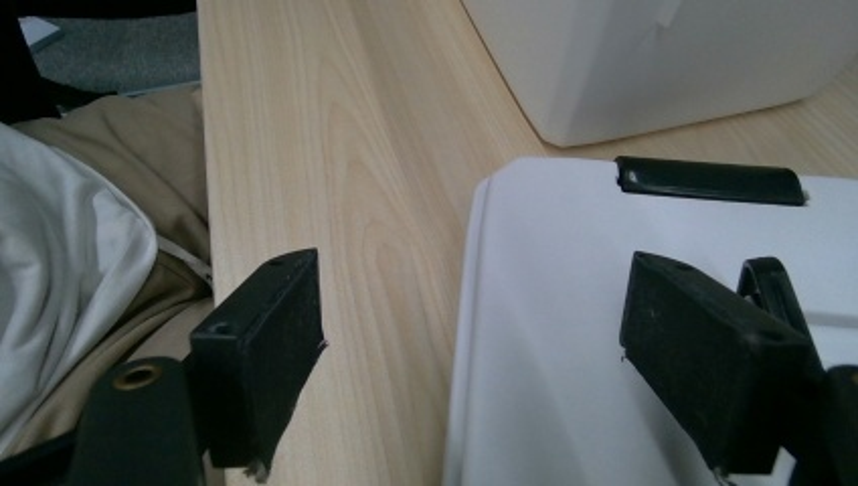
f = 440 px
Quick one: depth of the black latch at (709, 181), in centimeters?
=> Approx. 17 cm
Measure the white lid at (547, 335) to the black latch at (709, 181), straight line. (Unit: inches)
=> Approx. 4 in
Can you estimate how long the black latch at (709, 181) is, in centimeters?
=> Approx. 7 cm
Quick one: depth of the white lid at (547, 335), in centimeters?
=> Approx. 14 cm
